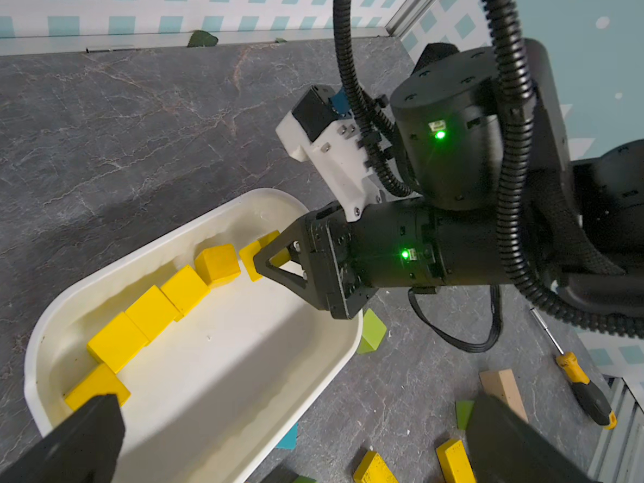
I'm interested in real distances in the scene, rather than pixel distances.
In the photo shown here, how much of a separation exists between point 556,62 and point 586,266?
1.808 ft

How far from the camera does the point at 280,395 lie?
0.324 m

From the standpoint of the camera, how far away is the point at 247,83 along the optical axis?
0.448 m

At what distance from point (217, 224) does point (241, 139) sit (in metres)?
0.140

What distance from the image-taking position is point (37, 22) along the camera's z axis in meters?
0.328

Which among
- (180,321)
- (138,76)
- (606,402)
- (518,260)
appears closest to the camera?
(518,260)

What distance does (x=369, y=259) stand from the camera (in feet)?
0.827

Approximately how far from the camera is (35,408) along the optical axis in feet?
0.651

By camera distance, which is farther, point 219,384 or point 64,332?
point 219,384

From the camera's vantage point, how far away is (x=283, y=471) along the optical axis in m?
0.328

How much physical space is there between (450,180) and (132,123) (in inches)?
12.36

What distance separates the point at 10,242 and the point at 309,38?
0.504 meters

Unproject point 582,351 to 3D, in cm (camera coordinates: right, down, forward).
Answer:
(43.8, 17.1, 67.5)

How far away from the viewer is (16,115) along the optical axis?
0.289 metres

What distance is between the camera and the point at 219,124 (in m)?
0.404

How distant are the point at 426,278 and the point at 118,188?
0.904 feet

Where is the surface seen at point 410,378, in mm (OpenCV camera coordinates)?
(98, 144, 439)

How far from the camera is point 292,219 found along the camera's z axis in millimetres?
357

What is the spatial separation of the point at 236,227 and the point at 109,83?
0.193 m

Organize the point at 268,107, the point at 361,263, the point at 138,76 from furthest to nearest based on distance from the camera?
the point at 268,107
the point at 138,76
the point at 361,263

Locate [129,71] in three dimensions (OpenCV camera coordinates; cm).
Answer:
(-20.8, -17.1, 36.1)

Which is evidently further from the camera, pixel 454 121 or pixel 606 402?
pixel 606 402

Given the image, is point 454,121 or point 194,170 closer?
point 454,121
